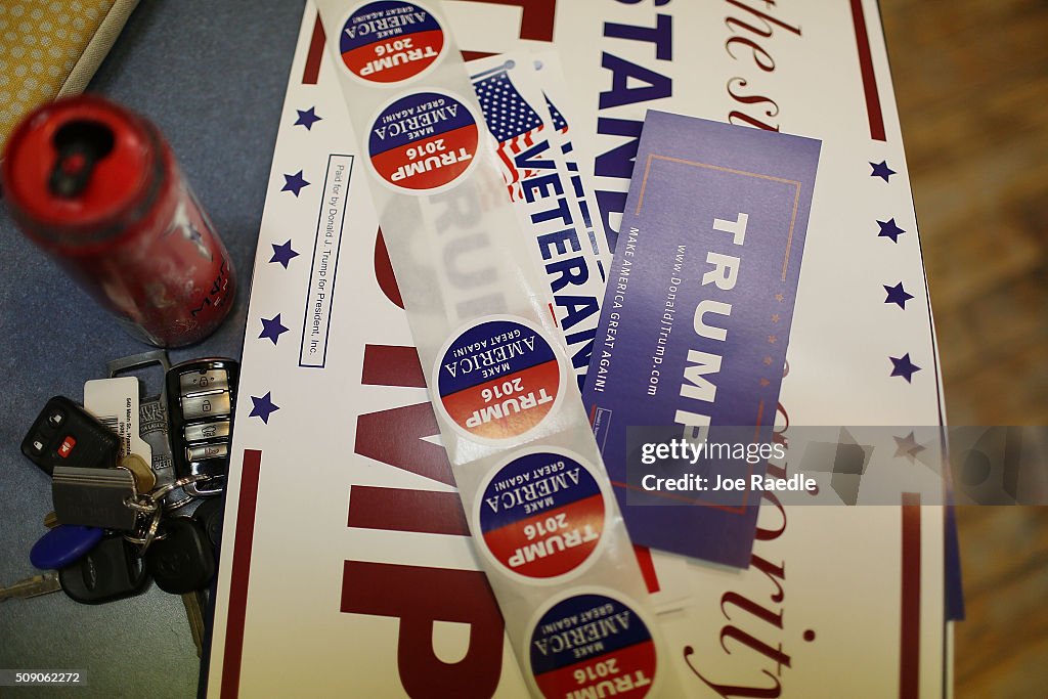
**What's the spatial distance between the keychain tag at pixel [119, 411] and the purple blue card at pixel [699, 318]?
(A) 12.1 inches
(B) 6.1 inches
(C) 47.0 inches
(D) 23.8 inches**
A

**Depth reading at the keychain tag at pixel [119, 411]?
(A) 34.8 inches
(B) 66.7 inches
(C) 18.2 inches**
C

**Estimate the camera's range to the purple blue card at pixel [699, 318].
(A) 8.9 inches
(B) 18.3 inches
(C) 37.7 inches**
B

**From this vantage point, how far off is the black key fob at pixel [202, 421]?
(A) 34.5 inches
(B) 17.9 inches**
B

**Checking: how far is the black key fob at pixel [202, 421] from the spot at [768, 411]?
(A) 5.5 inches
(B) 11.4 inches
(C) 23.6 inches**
B

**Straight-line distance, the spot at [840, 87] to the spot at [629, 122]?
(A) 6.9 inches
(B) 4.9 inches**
B

